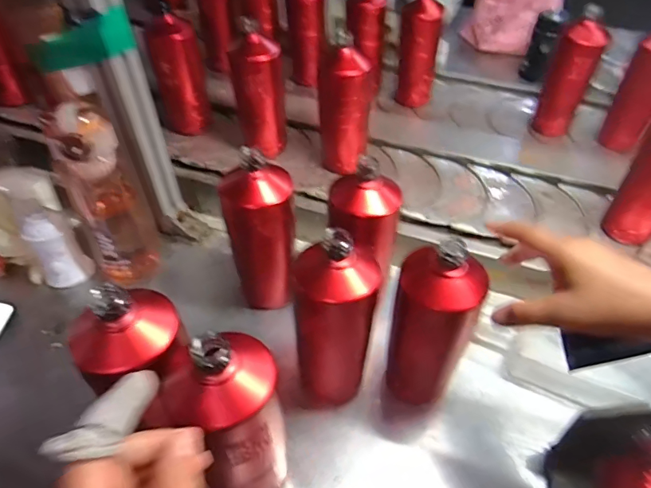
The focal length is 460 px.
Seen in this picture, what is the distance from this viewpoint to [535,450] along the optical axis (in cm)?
47.5

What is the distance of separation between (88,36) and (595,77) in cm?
99.3

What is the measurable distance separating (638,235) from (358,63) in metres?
0.47

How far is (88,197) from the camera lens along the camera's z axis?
559mm

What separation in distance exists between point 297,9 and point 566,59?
0.50 meters

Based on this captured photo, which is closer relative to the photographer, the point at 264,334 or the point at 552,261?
the point at 552,261

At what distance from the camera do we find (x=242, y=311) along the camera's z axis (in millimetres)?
624

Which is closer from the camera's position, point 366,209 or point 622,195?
point 366,209

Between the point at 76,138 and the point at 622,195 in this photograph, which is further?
the point at 622,195

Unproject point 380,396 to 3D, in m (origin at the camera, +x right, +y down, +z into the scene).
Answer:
(0.064, 0.175, 0.518)

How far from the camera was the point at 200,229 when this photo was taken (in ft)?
2.32

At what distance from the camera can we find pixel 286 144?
2.742ft

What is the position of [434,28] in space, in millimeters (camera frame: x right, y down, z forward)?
(197, -386, 833)

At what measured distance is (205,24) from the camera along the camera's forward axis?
98.8 cm

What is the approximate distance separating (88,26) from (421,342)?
0.47 metres

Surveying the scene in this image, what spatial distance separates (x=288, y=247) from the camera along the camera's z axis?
0.56 meters

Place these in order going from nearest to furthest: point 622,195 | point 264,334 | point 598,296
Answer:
point 598,296 < point 264,334 < point 622,195

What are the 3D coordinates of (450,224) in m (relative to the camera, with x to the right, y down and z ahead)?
(0.186, -0.029, 0.675)

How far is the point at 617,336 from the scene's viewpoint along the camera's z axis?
314 millimetres

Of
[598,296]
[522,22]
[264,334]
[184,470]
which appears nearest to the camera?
[184,470]

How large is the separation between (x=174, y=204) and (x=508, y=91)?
2.285 ft

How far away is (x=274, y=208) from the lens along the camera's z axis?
0.51 metres

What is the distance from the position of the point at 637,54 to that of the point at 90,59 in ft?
2.67
